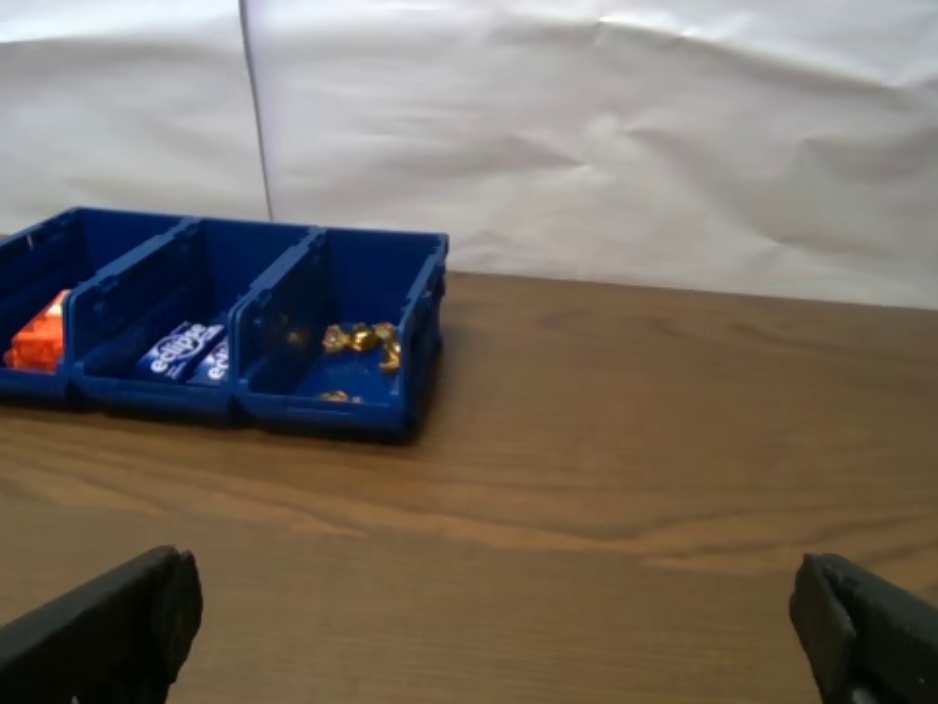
Do you know how far the fingertips are from the blue plastic tray at column 157, row 272? I need it in centimeters. Round it. Answer: 42 centimetres
